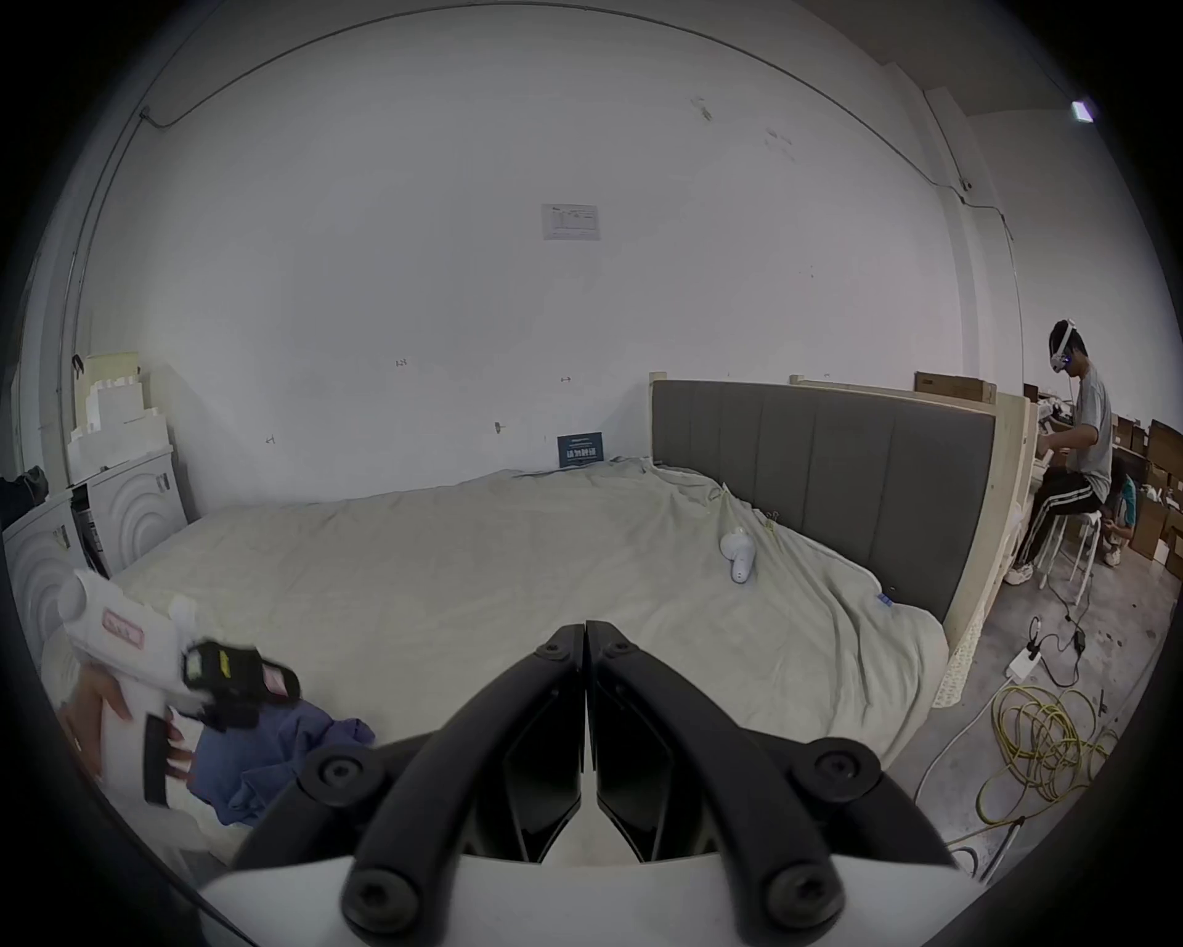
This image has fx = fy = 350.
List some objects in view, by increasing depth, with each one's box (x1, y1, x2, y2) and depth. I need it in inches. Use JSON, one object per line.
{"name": "white handheld device", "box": [720, 528, 755, 584], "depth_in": 22.9}
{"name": "dark blue box", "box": [558, 432, 604, 468], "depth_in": 53.5}

